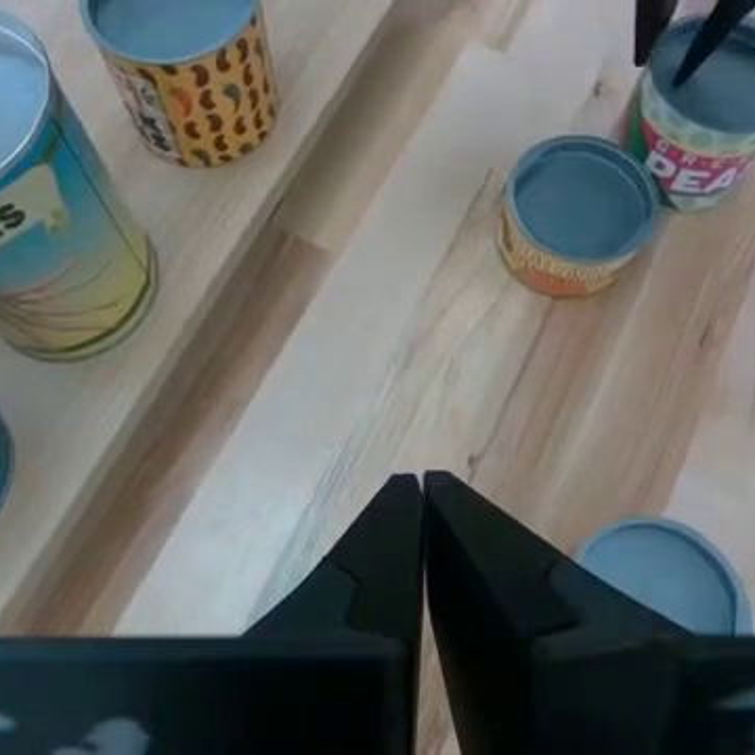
Looking at the short orange can, how wide is it?
7.2 centimetres
